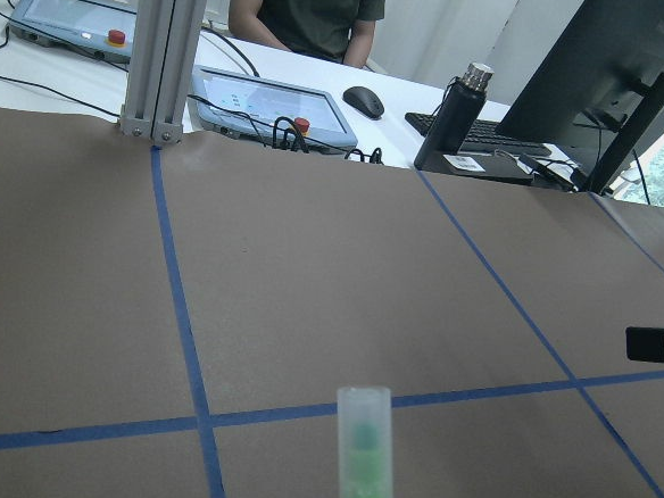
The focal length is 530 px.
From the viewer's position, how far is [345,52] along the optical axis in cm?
180.0

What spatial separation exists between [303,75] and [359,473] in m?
1.204

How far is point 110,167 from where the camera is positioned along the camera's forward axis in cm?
55.5

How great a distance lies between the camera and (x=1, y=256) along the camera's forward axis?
0.419 m

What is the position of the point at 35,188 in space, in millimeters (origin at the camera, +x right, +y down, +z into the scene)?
(-276, -57, 492)

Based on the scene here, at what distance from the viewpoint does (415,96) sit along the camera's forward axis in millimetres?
1438

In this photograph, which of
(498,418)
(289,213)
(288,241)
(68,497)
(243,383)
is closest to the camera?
(68,497)

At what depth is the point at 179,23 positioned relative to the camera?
1.779ft

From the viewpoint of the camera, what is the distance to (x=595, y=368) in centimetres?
58.9

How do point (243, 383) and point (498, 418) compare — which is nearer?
point (243, 383)

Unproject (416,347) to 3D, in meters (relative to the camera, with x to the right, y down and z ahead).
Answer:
(0.082, 0.096, 0.511)

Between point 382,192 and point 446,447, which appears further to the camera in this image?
point 382,192

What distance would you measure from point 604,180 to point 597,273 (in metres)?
0.432

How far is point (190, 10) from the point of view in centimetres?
53.9

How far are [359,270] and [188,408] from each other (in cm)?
25.6

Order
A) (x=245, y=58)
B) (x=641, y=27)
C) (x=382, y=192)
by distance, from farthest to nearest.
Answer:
(x=245, y=58) → (x=641, y=27) → (x=382, y=192)

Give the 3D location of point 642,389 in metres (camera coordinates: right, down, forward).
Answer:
(0.351, 0.158, 0.592)

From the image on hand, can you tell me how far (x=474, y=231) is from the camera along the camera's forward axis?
73.7 cm

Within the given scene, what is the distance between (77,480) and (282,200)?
379mm

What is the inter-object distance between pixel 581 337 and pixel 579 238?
266mm

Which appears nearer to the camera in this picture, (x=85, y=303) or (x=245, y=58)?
(x=85, y=303)

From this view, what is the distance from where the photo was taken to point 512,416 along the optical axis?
1.594ft

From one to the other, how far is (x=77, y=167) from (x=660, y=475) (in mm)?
643
